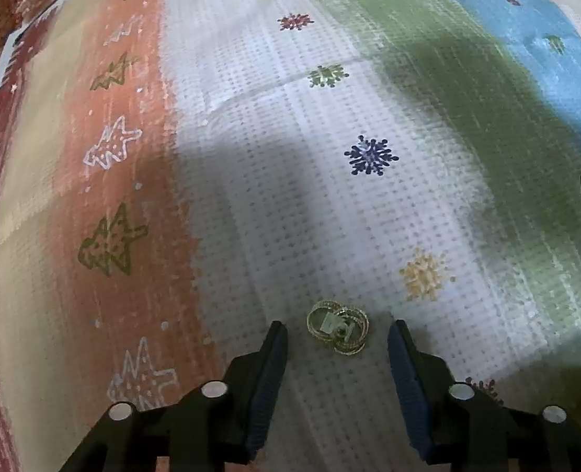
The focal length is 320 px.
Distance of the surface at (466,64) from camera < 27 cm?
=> Yep.
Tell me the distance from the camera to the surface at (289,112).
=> 15.4 cm.
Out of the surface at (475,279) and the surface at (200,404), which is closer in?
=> The surface at (200,404).
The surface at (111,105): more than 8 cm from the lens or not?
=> Yep.
